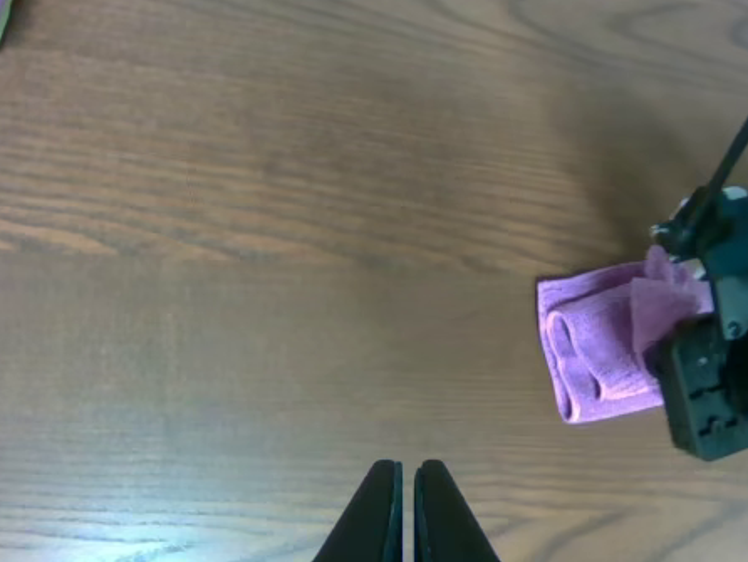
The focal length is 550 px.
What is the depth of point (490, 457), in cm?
39.2
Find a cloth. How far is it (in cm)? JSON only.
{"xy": [611, 309], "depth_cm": 41.3}
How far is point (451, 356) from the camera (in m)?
0.400
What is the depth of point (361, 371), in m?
0.382
